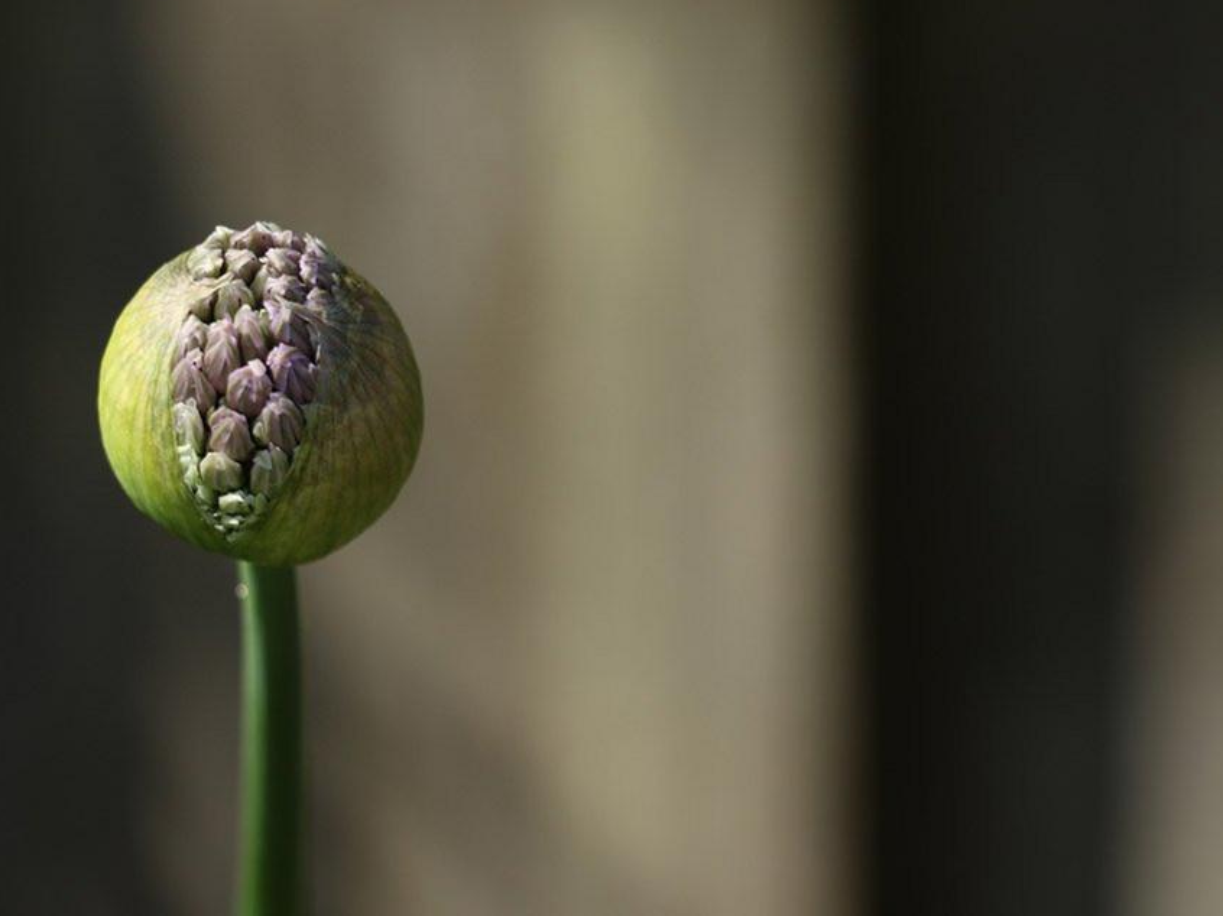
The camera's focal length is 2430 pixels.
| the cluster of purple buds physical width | 14 millimeters |
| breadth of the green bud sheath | 32 millimeters |
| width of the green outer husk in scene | 32 millimeters |
